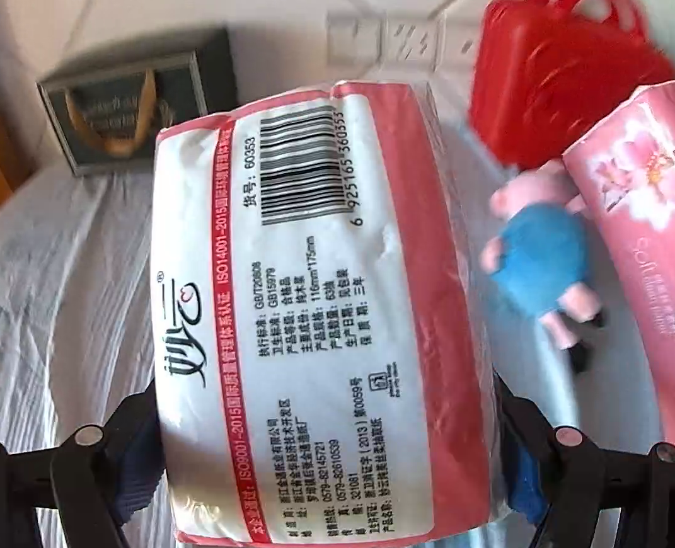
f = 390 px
For this photo, is the dark green gift box at (131,104) or the point at (414,470) closer to the camera?
1) the dark green gift box at (131,104) 2) the point at (414,470)
-> 2)
For this photo, is the red plastic case at (559,79) or the small blue-dressed pig plush at (541,255) closer to the camera?
1) the red plastic case 2) the small blue-dressed pig plush
-> 2)
For this photo, is the point at (522,198) or the point at (297,380) closer to the camera?
1) the point at (522,198) 2) the point at (297,380)
-> 2)
